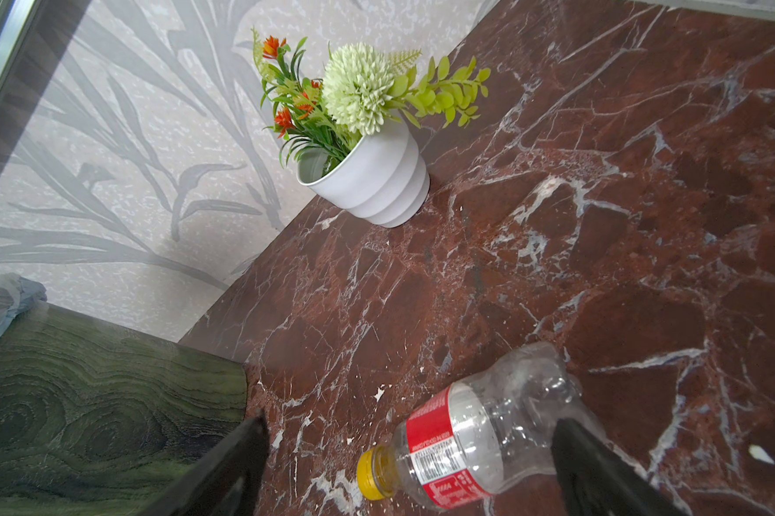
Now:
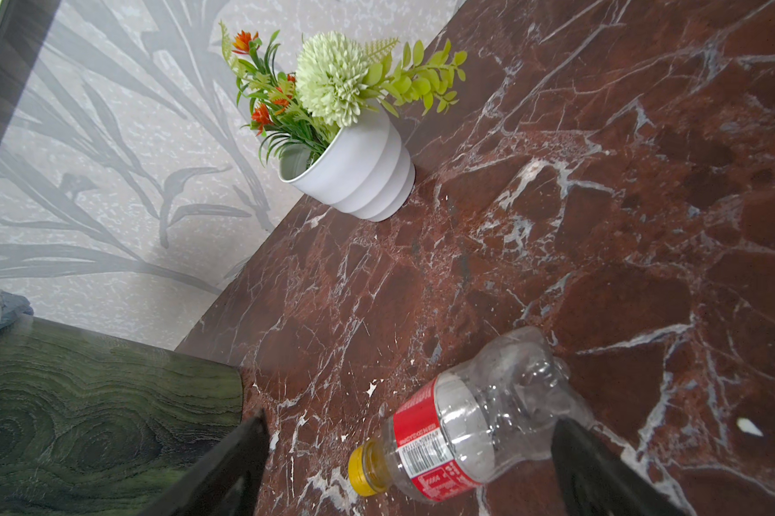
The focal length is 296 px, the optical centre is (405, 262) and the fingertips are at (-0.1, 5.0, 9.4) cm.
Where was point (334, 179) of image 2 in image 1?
[352, 185]
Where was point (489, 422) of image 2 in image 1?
[502, 433]
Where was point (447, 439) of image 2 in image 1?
[460, 448]
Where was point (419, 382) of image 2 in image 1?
[428, 390]
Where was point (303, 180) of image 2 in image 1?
[322, 184]
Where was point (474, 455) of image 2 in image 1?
[485, 465]
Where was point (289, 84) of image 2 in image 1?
[315, 90]
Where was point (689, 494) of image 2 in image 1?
out of view
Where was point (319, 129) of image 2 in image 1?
[340, 135]
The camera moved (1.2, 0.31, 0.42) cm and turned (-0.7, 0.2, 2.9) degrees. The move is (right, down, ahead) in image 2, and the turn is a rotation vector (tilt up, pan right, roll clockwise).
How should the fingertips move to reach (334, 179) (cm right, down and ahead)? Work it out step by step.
Match in image 1: (352, 185)
Lens distortion: small
Without the rotation = (352, 185) rotated by (0.7, -0.2, -2.9) degrees = (347, 184)
Shift in x = 347 - 334 = 13 px
Pixels from centre = 347 - 405 = -58 px
Depth = (focal length * move right - pixels from centre * move ahead) / shift = (296 * 1.2 - (-58) * 0.42) / 13 = (355.2 - (-24.36)) / 13 = 379.56 / 13 = 29.2 cm
Right of the camera ~ -7.0 cm
Down from the camera ~ -7.7 cm
From the fingertips = (right, down, depth) - fingertips = (-7.0, -7.7, 29.2) - (-0.1, 5.0, 9.4) = (-6.9, -12.7, 19.8) cm
Is that point where the fingertips would close? no
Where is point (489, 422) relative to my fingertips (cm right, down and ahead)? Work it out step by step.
Match in image 1: (502, 433)
Lens distortion: small
Without the rotation = (502, 433) rotated by (0.7, -0.2, -2.9) degrees = (509, 423)
Shift in x = 509 - 489 = 20 px
Pixels from centre = 509 - 405 = 104 px
Depth = (focal length * move right - pixels from centre * move ahead) / shift = (296 * 1.2 - 104 * 0.42) / 20 = (355.2 - 43.68) / 20 = 311.52 / 20 = 15.6 cm
Right of the camera ~ 4.4 cm
Down from the camera ~ 7.9 cm
From the fingertips = (right, down, depth) - fingertips = (4.4, 7.9, 15.6) - (-0.1, 5.0, 9.4) = (4.5, 2.9, 6.2) cm
Is that point where the fingertips would close? no
